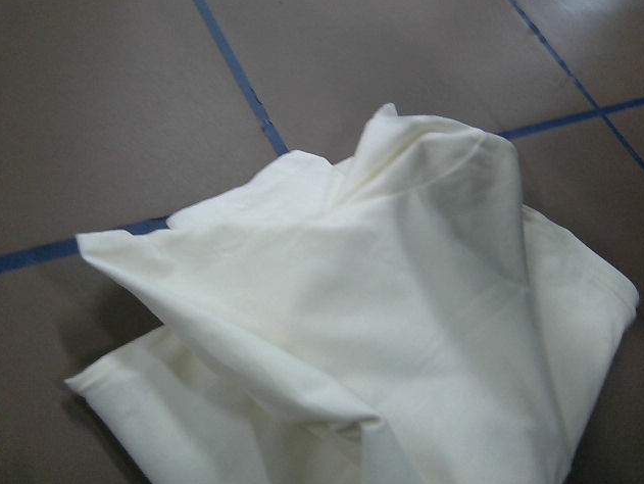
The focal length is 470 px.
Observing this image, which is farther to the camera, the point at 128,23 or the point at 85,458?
the point at 128,23

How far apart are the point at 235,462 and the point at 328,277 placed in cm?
11.0

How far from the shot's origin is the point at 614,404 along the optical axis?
1.101 feet

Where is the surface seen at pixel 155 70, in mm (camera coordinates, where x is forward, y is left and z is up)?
(333, 117, 120)

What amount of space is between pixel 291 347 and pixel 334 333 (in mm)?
26

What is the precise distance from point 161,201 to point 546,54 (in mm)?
484

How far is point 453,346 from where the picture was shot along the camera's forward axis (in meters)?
0.296

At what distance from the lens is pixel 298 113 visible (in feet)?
1.186

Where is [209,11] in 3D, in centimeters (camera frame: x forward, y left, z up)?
(38.4, 9.1, 18.6)

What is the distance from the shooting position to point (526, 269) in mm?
354

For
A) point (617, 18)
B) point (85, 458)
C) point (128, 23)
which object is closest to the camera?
point (85, 458)

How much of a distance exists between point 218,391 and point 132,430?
43 millimetres

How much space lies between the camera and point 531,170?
1.423 ft

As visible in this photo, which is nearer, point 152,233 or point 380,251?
point 152,233

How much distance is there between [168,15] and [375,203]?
8.62 inches

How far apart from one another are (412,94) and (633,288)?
24.1cm

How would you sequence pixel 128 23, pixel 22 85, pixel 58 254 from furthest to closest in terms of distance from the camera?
1. pixel 128 23
2. pixel 22 85
3. pixel 58 254

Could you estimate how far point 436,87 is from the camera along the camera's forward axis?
443 millimetres

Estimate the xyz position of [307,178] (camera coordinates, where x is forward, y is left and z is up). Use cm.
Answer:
(32.4, 1.0, 4.3)

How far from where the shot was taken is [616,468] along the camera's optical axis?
0.310m

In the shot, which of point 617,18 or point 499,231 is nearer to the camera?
point 499,231

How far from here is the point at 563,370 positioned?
1.074 ft

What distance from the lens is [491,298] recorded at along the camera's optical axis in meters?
0.327
